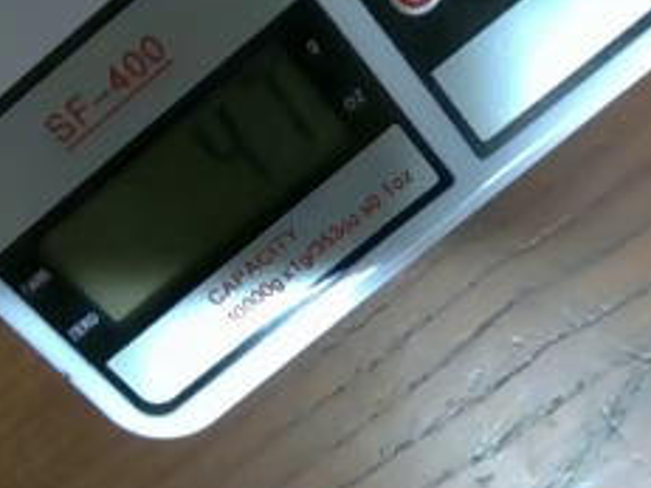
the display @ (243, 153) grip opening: 2.2 centimetres
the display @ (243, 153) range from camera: 14.9 centimetres
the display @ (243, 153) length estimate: 5.1 centimetres
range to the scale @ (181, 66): 14.3 centimetres
